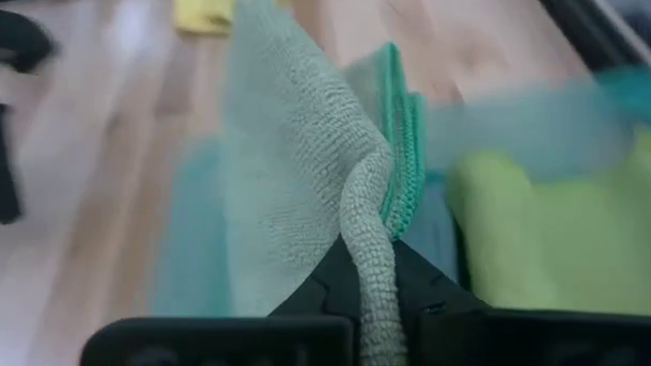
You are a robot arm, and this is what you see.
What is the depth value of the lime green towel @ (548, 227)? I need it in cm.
20.0 cm
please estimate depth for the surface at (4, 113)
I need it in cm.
23.2 cm
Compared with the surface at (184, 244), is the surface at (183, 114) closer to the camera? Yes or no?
No
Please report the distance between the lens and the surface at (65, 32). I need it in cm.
42.6 cm
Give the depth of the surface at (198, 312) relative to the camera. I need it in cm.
21.4 cm
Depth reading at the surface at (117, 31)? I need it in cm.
41.0 cm
